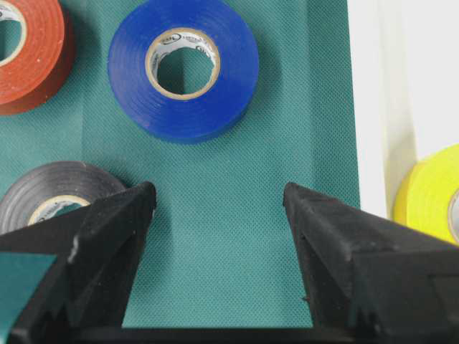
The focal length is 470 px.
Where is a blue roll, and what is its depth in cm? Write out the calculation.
Position in the image: (161, 26)
Edge pixels: (108, 71), (258, 71)
Apparent span = 258 - 108 = 150 px
Physical span ≈ 7.4 cm
Depth = focal length * physical span / apparent span = 470 * 7.4 / 150 = 23.2 cm
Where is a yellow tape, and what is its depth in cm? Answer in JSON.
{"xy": [427, 193], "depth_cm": 21.6}
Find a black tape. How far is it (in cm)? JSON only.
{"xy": [83, 180], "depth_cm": 22.3}
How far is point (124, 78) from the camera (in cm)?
22.9
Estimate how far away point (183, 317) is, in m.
0.232
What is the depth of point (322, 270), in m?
0.126
